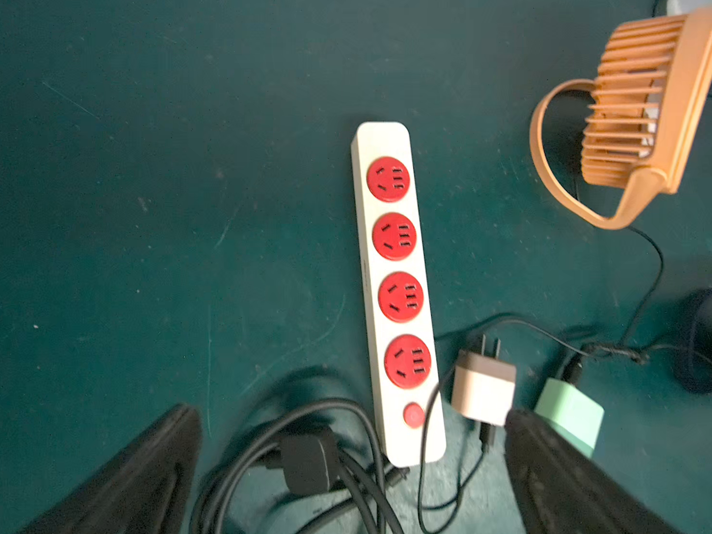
If I tell a helper to swap the orange desk fan with the cream power strip, in which direction would they carry the cream power strip across the image, right or left?

right

If the picture were reflected across its vertical centre line, is the cream power strip then to the right or left of the orange desk fan?

right

With a gradient filter shading the lower part of the frame, which of the cream power strip or the orange desk fan receives heavier shading?

the cream power strip

If the image is covered over from the top downward, is the cream power strip hidden before the orange desk fan?

no

